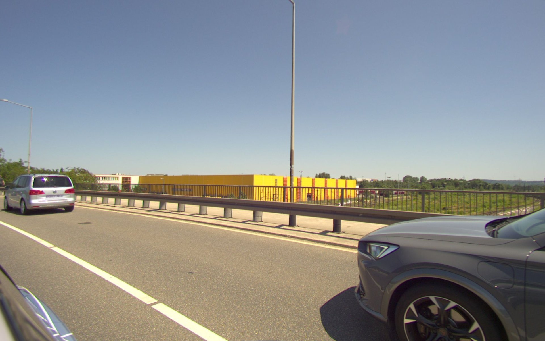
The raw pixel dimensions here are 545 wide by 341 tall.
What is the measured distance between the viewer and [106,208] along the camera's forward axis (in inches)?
534

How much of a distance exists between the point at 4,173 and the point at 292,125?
62779 mm

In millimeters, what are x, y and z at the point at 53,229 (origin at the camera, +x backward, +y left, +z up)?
(-8373, 6350, -1724)

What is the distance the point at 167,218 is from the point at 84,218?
3404 mm

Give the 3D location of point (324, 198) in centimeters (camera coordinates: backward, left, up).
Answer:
(-999, -198, -98)

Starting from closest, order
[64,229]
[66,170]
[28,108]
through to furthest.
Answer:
[64,229], [28,108], [66,170]

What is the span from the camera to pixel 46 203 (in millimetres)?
10778

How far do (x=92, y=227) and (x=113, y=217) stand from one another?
231 centimetres

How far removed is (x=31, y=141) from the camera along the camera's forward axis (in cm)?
2873

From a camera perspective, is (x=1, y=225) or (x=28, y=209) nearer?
(x=1, y=225)

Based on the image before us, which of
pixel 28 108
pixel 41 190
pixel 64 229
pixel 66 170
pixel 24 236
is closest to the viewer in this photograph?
pixel 24 236

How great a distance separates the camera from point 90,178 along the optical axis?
65984 mm

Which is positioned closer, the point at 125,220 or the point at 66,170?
the point at 125,220

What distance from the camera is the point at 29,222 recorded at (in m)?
9.74

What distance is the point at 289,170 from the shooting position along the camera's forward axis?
1120 cm

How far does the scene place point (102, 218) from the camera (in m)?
10.6

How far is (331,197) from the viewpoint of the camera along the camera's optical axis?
9.87 m

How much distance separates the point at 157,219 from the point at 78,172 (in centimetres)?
6863

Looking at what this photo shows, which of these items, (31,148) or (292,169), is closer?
(292,169)

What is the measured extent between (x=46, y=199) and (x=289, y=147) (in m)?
9.50

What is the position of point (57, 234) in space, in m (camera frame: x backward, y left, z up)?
(-7.57, 5.64, -1.69)

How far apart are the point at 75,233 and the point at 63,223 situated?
217 centimetres

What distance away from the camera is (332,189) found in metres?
9.83
